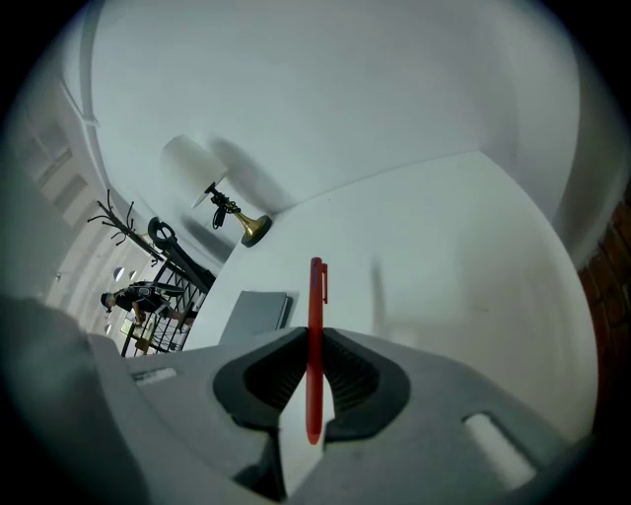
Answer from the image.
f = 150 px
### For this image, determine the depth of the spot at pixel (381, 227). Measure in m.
0.227 metres

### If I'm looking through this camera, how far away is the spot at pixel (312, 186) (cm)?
41.4 centimetres

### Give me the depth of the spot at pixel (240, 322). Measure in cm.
24.8 centimetres

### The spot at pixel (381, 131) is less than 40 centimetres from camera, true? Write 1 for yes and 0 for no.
1

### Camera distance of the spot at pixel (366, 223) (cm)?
25.1 centimetres

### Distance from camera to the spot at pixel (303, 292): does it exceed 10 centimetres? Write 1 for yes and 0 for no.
1

